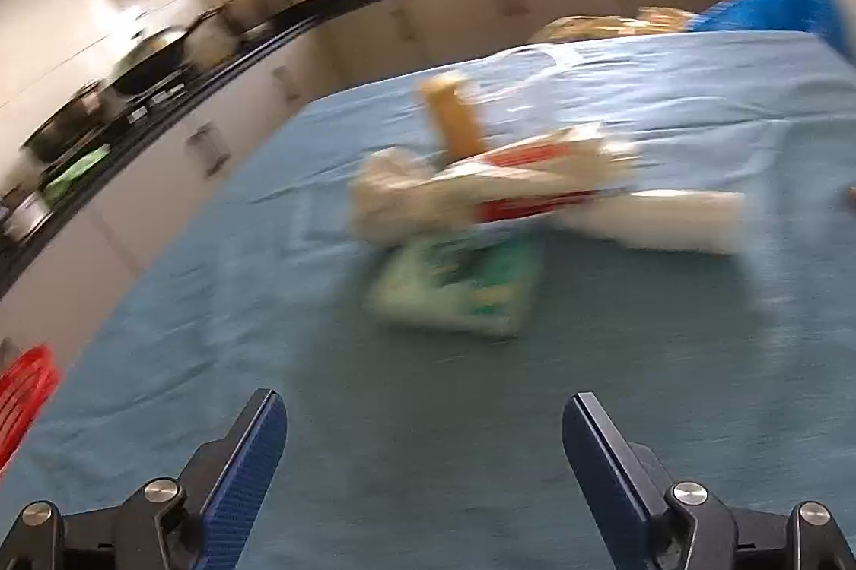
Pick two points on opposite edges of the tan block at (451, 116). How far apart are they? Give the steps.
Real size ~ 3.4 cm
Edge pixels: (431, 123), (475, 108)
Apparent size = sqrt((475 - 431)**2 + (123 - 108)**2) = 46 px
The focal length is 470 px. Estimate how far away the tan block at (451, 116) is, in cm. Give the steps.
Depth = focal length * real size / apparent size = 470 * 3.4 / 46 = 34.7 cm
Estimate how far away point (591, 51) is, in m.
0.452
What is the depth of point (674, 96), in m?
0.327
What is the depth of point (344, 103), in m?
0.601
